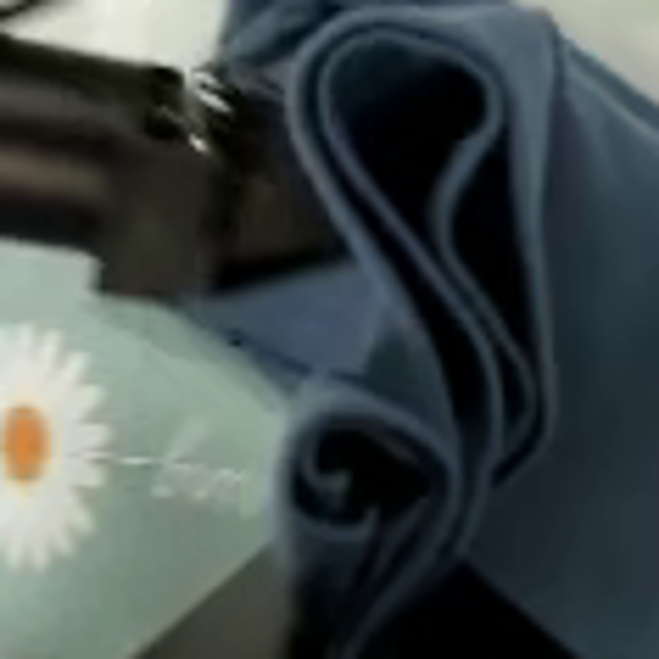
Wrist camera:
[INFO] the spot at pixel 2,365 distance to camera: 66.2 cm.
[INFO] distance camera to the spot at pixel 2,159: 37.0 cm.
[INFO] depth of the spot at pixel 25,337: 65.2 cm.
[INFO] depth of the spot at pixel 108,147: 37.1 cm.
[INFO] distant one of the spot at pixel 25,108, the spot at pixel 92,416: The spot at pixel 92,416.
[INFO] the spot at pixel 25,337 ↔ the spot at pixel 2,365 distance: 2.2 cm.
